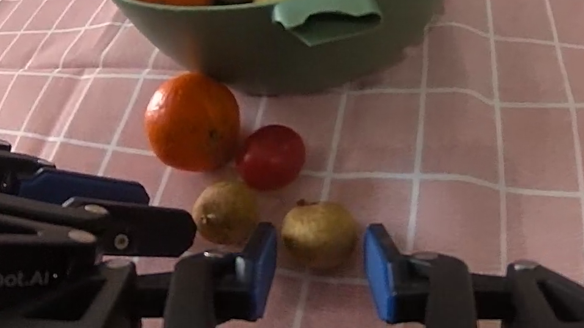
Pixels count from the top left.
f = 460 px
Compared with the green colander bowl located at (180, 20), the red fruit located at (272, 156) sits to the right in the photo.
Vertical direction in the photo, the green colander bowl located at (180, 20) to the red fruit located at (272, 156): down.
